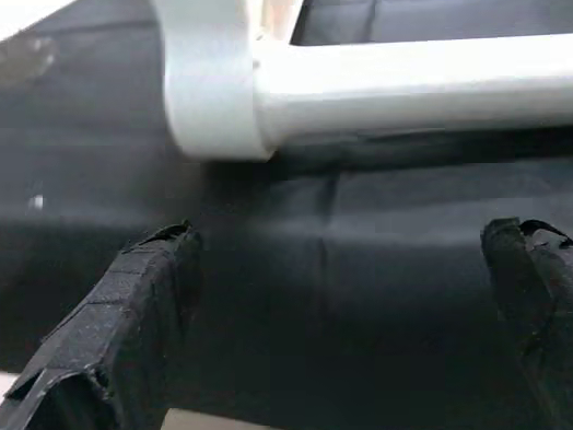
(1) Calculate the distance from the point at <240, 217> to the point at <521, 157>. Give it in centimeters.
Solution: It's about 13.0 centimeters.
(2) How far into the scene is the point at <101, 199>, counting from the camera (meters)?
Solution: About 0.218 meters from the camera.
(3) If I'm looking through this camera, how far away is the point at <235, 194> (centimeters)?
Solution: It's about 20.6 centimeters away.
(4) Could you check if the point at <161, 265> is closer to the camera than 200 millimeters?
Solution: Yes.
